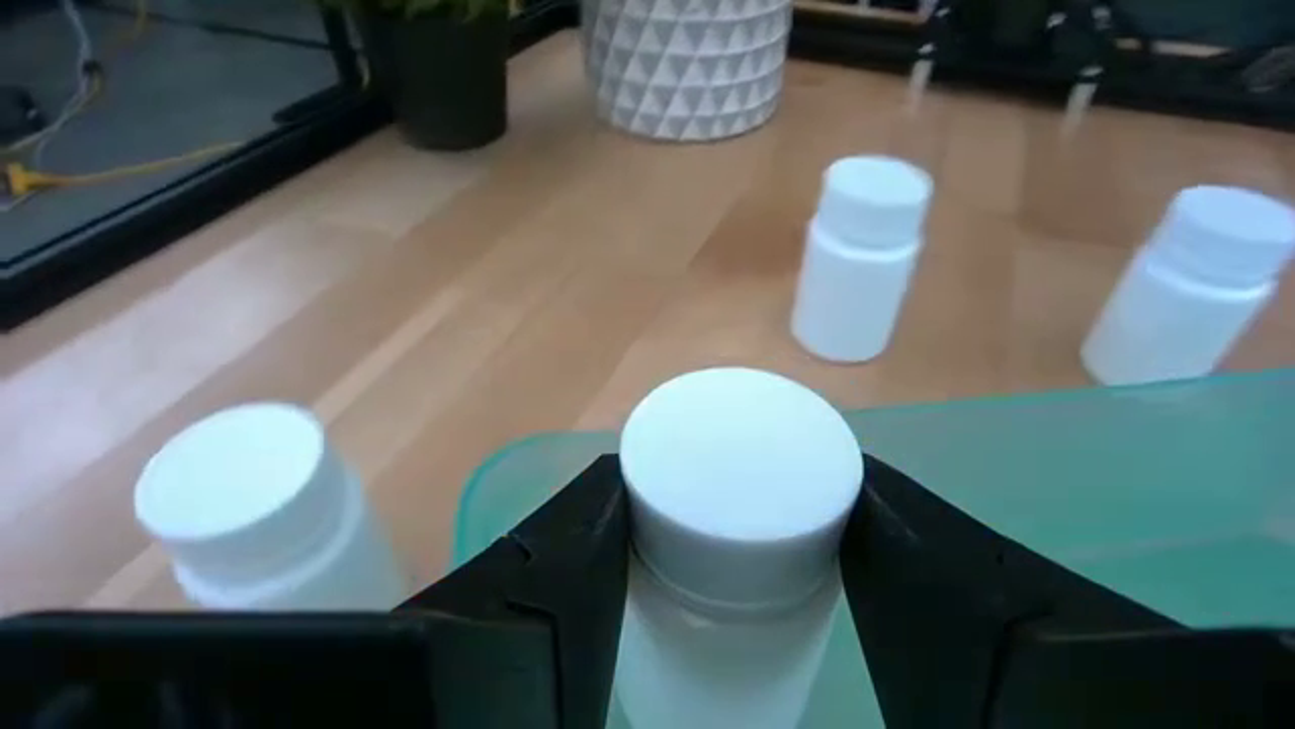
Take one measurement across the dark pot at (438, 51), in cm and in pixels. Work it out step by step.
Physical size ≈ 7.5 cm
Edges: (373, 78), (504, 78)
Size in pixels = 504 - 373 = 131 px
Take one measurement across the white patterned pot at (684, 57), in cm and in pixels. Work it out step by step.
Physical size ≈ 11.9 cm
Edges: (587, 70), (782, 70)
Size in pixels = 782 - 587 = 195 px
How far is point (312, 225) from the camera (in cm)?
32.8
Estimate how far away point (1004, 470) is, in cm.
16.6
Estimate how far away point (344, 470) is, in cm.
14.6
